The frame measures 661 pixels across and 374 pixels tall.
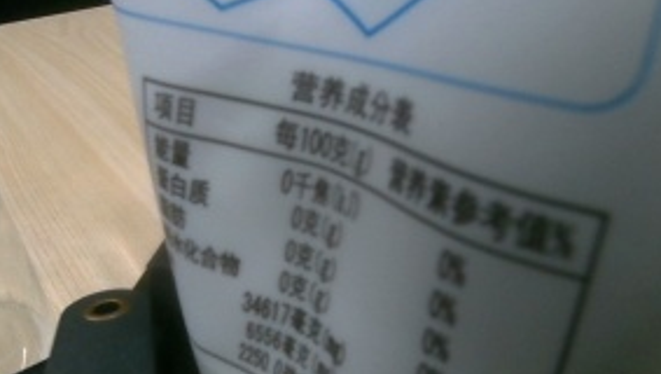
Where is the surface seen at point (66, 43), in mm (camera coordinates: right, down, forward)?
(-217, -118, 411)

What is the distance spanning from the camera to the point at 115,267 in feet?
0.633

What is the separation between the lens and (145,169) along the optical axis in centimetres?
25.4

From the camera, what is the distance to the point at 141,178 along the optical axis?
24.7cm

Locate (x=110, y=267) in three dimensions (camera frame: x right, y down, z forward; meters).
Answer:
(-0.084, 0.031, 0.193)

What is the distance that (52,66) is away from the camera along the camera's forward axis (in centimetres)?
37.0

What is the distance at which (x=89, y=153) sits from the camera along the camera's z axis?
26.9 cm

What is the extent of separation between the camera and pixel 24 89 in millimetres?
338

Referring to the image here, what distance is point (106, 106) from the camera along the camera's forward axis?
1.031ft

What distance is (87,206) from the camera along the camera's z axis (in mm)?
228

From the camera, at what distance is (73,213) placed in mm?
224

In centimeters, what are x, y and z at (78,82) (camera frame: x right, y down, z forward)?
(-17.4, -7.2, 34.6)

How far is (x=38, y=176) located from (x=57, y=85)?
0.117m
